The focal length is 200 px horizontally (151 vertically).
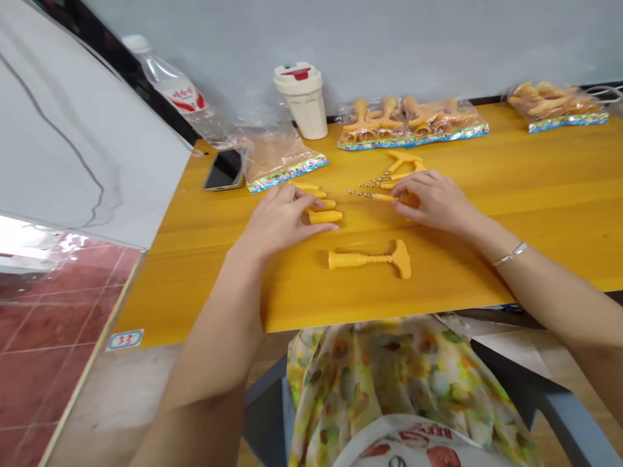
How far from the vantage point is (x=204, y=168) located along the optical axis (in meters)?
0.51

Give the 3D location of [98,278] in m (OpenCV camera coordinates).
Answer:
(-1.433, 0.410, 1.788)

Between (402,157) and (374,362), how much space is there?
1.673ft

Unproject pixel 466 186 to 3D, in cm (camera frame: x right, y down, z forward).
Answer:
(27.9, -11.4, 31.9)

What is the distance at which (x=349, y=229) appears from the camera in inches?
13.36

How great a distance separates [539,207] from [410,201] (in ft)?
0.71

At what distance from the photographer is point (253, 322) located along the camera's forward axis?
0.27 m

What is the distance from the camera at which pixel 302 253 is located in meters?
0.34

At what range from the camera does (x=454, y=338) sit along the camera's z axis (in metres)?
0.34

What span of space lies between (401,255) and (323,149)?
0.37 m

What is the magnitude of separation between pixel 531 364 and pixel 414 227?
1.02 metres

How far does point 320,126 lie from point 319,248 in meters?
0.37

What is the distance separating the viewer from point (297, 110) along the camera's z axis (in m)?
0.42

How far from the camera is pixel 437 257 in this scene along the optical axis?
27.5 centimetres

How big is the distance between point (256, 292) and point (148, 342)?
23.3cm

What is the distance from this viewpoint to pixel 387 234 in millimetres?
316

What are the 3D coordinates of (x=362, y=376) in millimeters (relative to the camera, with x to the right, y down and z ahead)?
(85, 310, 330)

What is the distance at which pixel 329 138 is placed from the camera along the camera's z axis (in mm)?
495
